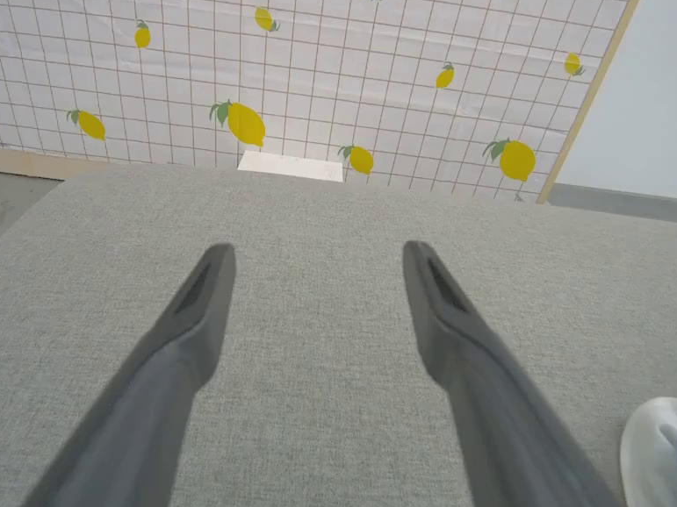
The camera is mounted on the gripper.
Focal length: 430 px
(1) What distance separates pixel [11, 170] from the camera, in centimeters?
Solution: 87.3 centimeters, roughly.
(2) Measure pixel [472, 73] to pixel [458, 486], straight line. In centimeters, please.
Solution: My estimate is 73.9 centimeters.
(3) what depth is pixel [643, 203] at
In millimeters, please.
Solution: About 1123 millimeters.
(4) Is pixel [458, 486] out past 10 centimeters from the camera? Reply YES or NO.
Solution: YES.
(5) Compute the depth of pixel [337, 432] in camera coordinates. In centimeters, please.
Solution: 20.6 centimeters, roughly.
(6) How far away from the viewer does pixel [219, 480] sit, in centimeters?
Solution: The camera is 18.2 centimeters from pixel [219, 480].
